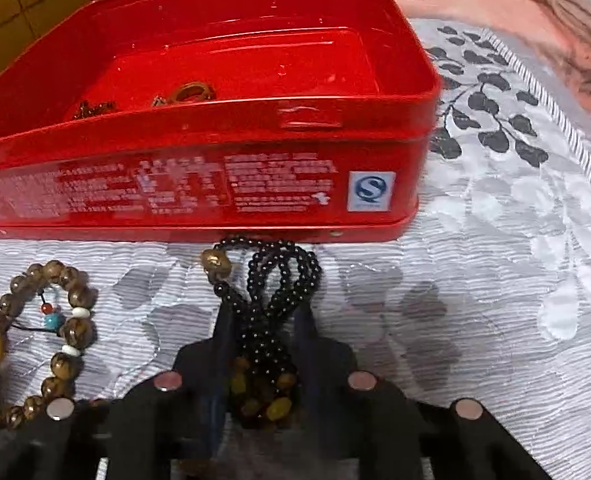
depth from camera for the spot at (x=148, y=426)
=> 6.0 centimeters
Length of the straight line joining the spot at (x=393, y=210) and the spot at (x=148, y=426)?
=> 10.6 centimeters
Which is the far one, the spot at (x=124, y=121) or the spot at (x=535, y=169)?
=> The spot at (x=535, y=169)
Estimate the distance between the camera and the spot at (x=455, y=121).
=> 18.7 centimeters
The spot at (x=124, y=121) is how far from the spot at (x=207, y=321)?
=> 7.7 centimeters
